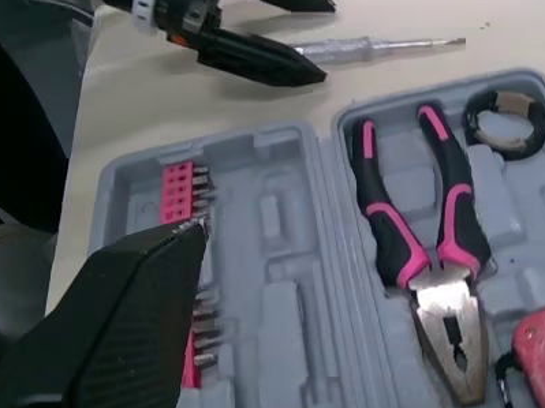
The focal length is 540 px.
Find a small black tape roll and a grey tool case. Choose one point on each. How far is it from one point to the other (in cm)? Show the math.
Small black tape roll: pixel (515, 104), depth ~ 28.6 cm
Grey tool case: pixel (321, 397), depth ~ 21.5 cm
Gap across the image ~ 16.4 cm
Depth gap = 28.6 - 21.5 = 7.1 cm
Total distance = sqrt(gap across the image**2 + depth gap**2) = sqrt(16.4**2 + 7.1**2) = 17.9 cm
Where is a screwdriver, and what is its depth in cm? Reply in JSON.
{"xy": [364, 49], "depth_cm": 35.0}
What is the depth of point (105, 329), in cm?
6.2
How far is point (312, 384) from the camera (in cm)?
21.9
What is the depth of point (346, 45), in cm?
34.9
